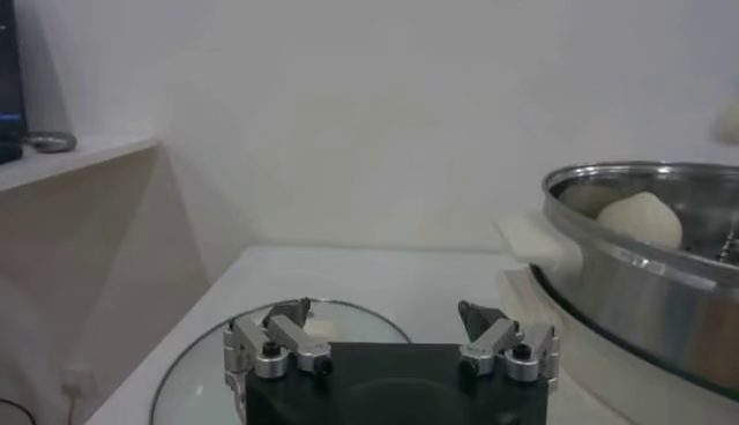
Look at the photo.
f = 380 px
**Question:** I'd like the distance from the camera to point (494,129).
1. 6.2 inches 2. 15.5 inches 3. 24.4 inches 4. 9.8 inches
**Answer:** 3

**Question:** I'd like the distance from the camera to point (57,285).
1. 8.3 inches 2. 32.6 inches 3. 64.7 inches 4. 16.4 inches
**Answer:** 2

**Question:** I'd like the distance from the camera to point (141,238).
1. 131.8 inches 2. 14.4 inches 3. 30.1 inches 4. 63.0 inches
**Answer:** 3

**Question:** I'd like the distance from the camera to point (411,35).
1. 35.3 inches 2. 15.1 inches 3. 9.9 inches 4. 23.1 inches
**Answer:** 4

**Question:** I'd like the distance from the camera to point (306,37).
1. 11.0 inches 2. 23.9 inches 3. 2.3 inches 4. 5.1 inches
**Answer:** 2

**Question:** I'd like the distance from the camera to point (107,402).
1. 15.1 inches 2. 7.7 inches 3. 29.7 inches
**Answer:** 1

